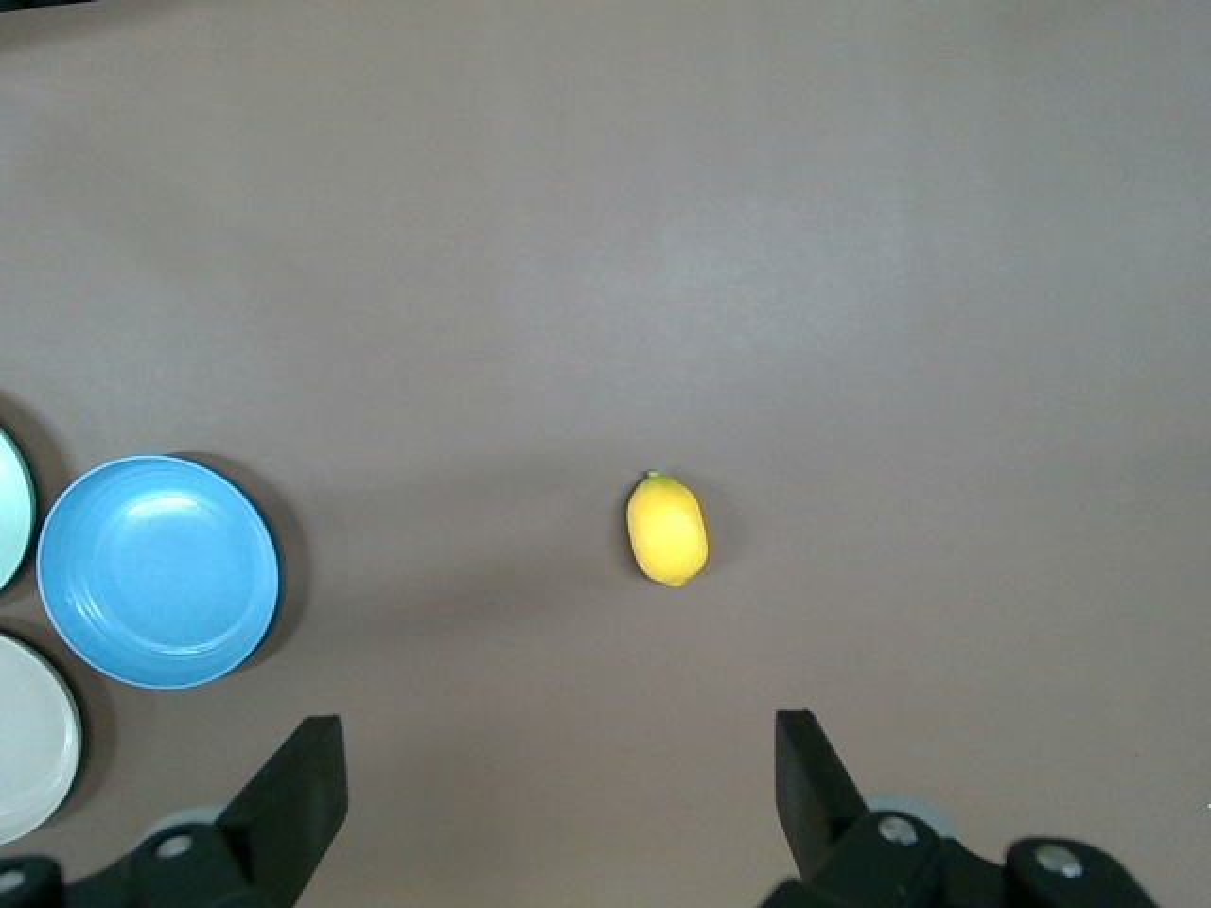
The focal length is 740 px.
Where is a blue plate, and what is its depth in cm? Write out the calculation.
Pixel: (157, 562)
Opposite edges: (38, 572), (277, 572)
Size in the image = 277 - 38 = 239 px
Real size ≈ 19.2 cm
Distance from the camera = focal length · real size / size in the image = 740 · 19.2 / 239 = 59.4 cm
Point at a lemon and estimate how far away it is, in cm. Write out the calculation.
Pixel: (666, 528)
Opposite edges: (652, 471), (680, 585)
Size in the image = √((680 - 652)² + (585 - 471)²) = 117 px
Real size ≈ 9.1 cm
Distance from the camera = focal length · real size / size in the image = 740 · 9.1 / 117 = 57.6 cm
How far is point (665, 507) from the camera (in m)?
0.55
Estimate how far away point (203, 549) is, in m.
0.61
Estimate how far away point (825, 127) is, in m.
0.57
